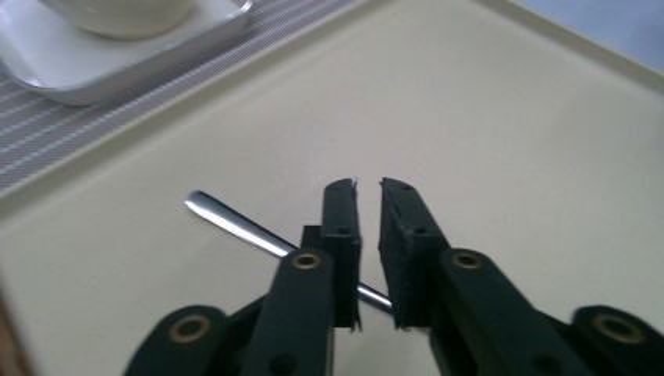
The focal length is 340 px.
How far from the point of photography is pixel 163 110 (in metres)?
0.178

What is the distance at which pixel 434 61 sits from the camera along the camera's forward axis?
0.745 feet

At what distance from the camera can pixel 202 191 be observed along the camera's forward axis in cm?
16.5

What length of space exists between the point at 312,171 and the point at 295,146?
0.061 ft

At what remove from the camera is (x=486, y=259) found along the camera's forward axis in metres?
0.071

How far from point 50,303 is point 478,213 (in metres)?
0.191

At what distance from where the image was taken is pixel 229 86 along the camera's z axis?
19.8 centimetres

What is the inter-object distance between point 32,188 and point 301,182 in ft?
0.402

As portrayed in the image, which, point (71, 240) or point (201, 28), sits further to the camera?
point (201, 28)

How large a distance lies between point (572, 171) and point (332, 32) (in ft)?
0.558

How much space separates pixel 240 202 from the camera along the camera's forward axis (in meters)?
0.163

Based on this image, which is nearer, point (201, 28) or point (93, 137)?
point (93, 137)

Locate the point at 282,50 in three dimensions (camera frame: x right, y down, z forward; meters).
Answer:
(-0.031, -0.086, 0.212)

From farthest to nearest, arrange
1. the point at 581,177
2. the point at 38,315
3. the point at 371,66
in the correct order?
the point at 371,66 → the point at 581,177 → the point at 38,315

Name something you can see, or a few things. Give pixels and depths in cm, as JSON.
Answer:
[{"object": "slim silver metal spoon", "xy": [235, 224], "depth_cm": 15.7}]

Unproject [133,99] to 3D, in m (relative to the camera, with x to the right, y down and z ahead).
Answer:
(-0.117, -0.052, 0.199)

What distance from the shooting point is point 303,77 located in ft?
0.693

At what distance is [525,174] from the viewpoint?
182 millimetres
